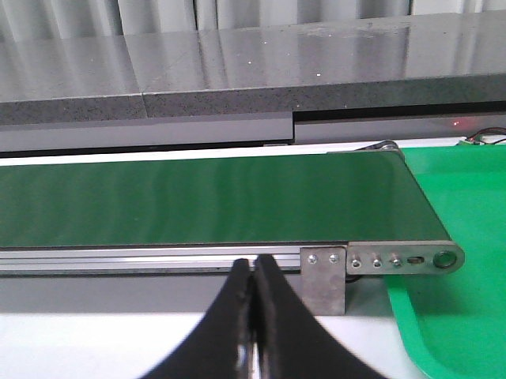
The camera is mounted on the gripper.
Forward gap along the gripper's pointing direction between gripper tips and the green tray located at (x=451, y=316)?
Estimated 152 millimeters.
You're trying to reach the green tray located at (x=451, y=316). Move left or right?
Confirmed: right.
